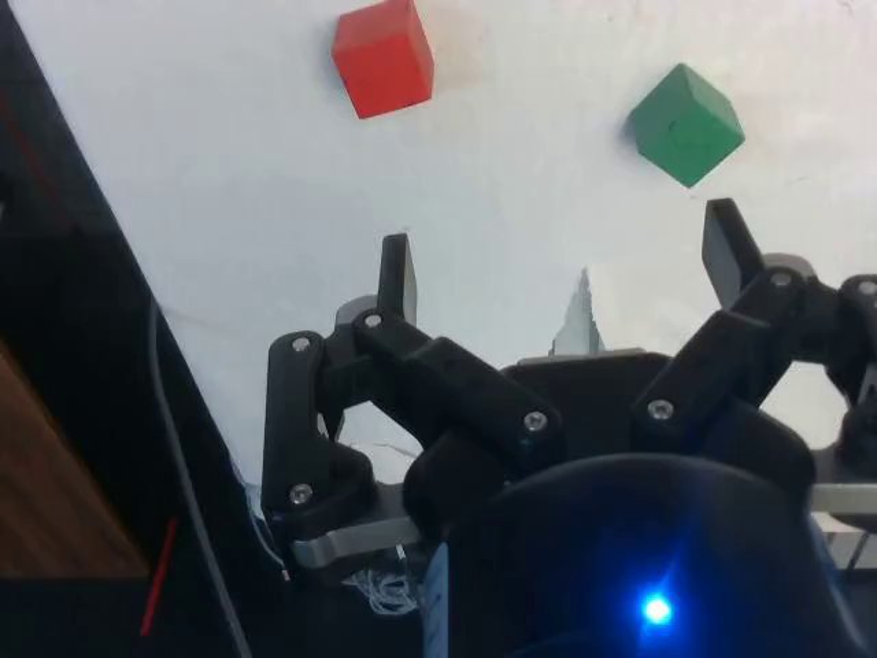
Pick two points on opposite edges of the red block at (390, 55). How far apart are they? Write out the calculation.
Actual span ≈ 5.9 cm
Endpoints: (339, 72), (427, 44)
Span in the image = √((427 − 339)² + (72 − 44)²) = 92 px
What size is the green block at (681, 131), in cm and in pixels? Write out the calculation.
Actual span ≈ 6.6 cm
Endpoints: (652, 162), (720, 92)
Span in the image = √((720 − 652)² + (162 − 92)²) = 98 px
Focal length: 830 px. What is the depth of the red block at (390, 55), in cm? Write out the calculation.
Depth = focal length × actual span ÷ span in the image = 830 × 5.9 ÷ 92 = 53.2 cm
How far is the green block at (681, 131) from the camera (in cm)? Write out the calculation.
Depth = focal length × actual span ÷ span in the image = 830 × 6.6 ÷ 98 = 55.9 cm
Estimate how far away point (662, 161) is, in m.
0.552
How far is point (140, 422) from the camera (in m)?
1.299
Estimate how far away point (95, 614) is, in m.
1.164
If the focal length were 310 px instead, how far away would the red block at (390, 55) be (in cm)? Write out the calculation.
Depth = focal length × actual span ÷ span in the image = 310 × 5.9 ÷ 92 = 19.9 cm
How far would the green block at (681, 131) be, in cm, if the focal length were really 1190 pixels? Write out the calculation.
Depth = focal length × actual span ÷ span in the image = 1190 × 6.6 ÷ 98 = 80.1 cm
